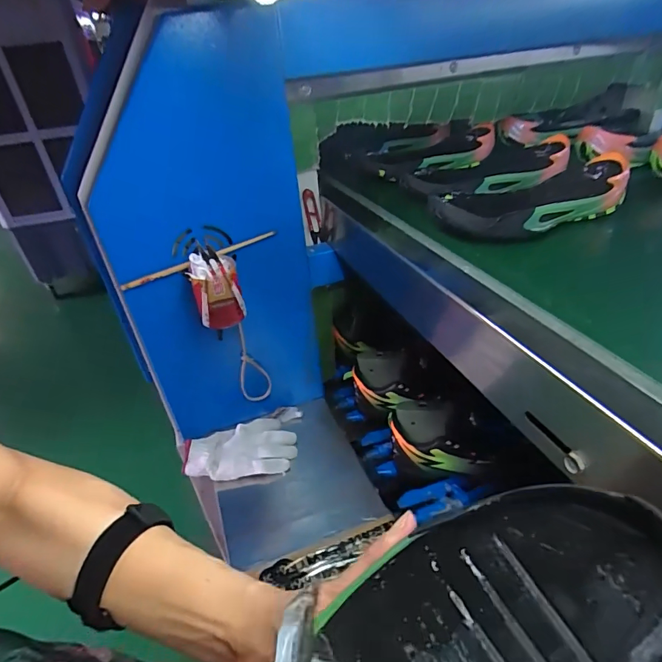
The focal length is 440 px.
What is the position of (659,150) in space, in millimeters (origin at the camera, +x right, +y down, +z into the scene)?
(454, -250, 607)

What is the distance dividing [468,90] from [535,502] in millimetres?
680

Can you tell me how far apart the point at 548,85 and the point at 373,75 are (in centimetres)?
32.2

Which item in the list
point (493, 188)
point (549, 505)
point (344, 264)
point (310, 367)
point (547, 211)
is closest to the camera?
point (549, 505)

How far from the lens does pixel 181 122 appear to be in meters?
0.67

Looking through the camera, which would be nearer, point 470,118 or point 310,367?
point 470,118

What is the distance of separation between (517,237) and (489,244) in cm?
3.1

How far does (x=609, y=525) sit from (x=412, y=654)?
0.11 metres

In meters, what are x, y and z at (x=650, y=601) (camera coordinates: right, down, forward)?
(0.132, 0.112, 0.182)

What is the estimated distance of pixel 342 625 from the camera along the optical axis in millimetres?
236

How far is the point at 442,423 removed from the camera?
686 millimetres

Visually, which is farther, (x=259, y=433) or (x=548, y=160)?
(x=259, y=433)

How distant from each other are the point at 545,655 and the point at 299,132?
634 millimetres

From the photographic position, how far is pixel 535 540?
0.22 m

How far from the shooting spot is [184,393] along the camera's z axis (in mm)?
762

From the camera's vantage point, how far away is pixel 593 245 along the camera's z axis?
1.779 feet

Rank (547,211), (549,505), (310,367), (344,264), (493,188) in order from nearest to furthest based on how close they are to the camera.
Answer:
(549,505)
(547,211)
(493,188)
(344,264)
(310,367)

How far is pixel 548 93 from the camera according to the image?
742 millimetres

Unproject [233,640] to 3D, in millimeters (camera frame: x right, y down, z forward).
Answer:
(-58, 185, 263)

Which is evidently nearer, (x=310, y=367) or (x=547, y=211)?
(x=547, y=211)

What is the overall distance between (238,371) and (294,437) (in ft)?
0.50

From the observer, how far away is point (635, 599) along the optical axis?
0.19 m

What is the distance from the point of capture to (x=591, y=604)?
0.19m
